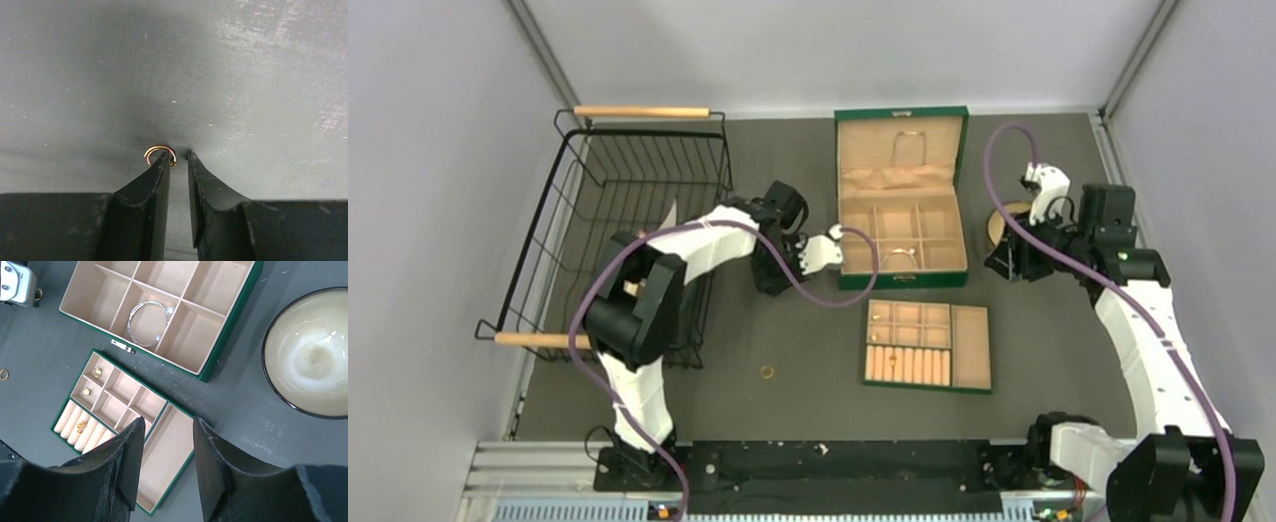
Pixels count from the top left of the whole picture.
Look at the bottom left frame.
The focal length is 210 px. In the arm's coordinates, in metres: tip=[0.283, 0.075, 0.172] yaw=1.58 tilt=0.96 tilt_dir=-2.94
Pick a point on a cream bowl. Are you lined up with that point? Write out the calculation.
Cream bowl: at (310, 348)
Spot straight below the gripper: (199, 414)
Gap right in the picture: about 0.138 m
Gap up in the picture: about 0.081 m
Picture right, in the arm's axes = (cos(yaw), sin(yaw)) = (cos(1.58), sin(1.58)) = (-0.009, 1.000)
Picture up, in the arm's axes = (-sin(yaw), cos(yaw)) = (-1.000, -0.009)
Move = gap right * picture right + gap up * picture up = 0.138 * (-0.009, 1.000) + 0.081 * (-1.000, -0.009) = (-0.082, 0.137) m
Target = tip + move = (0.283, 0.075) + (-0.082, 0.137) = (0.201, 0.212) m
Distance to move = sqrt((-0.082)^2 + 0.137^2) = 0.160 m
Lined up (within 0.02 m)? 0.160 >= 0.02, so no
